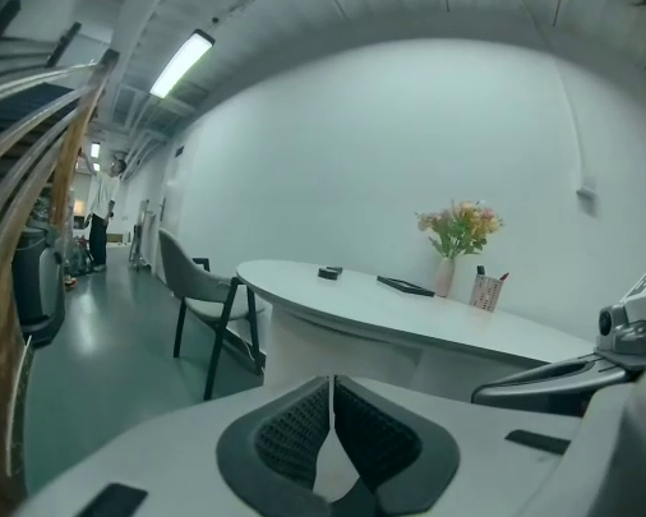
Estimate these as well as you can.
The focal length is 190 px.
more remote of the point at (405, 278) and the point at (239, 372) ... The point at (239, 372)
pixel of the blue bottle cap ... Not found
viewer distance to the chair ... 86 centimetres
